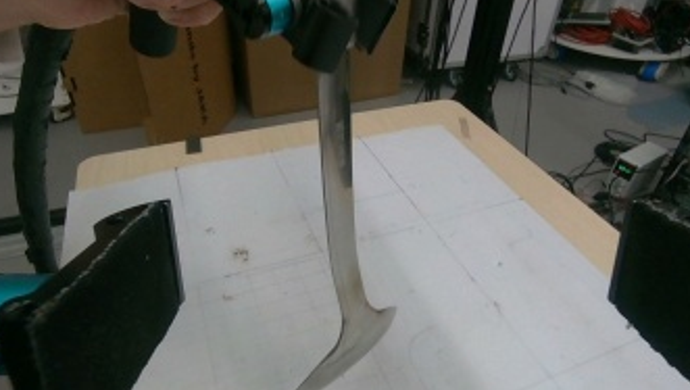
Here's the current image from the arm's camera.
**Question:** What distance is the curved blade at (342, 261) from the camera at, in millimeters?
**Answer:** 211 mm

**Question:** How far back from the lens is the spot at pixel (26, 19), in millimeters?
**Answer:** 217 mm

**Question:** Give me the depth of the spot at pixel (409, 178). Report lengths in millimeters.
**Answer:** 574 mm

